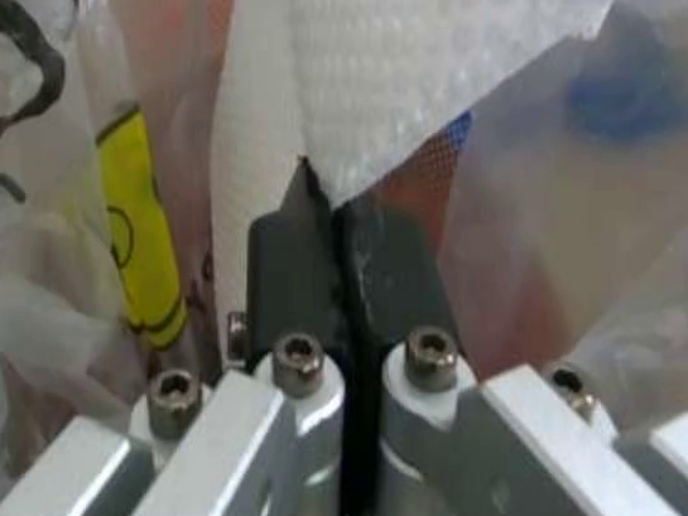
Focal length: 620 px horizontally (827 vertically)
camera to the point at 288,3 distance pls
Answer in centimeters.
approx. 13.5cm
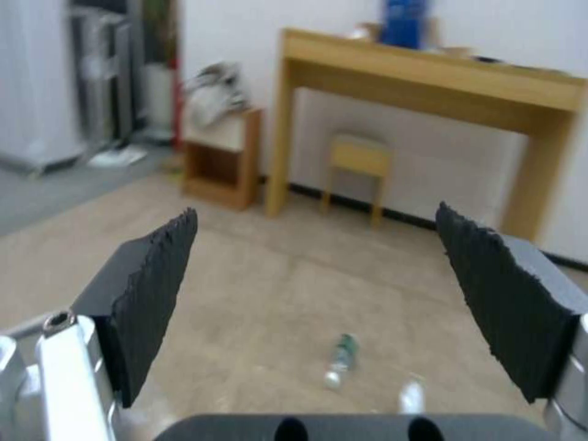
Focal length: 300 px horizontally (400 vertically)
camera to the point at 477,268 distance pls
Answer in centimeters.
approx. 10.6cm
